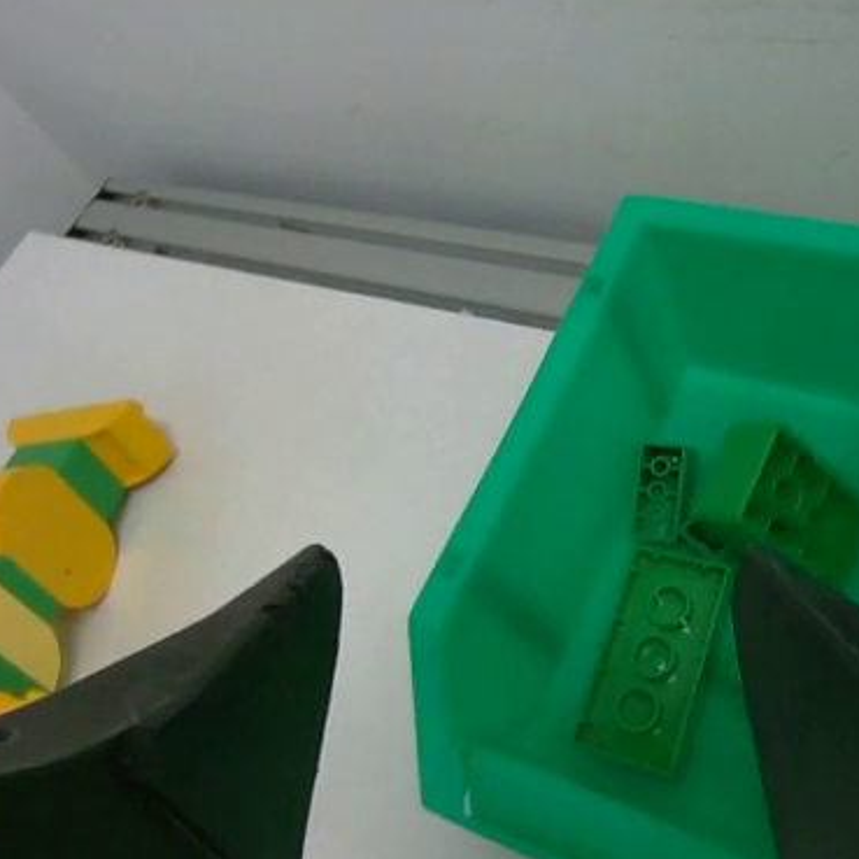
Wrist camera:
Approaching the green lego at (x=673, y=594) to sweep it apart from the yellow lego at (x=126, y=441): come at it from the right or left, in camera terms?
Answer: Left
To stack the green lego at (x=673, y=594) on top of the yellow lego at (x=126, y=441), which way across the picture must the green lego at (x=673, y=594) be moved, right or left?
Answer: Left
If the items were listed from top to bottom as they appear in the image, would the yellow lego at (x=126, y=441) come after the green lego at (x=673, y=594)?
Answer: No
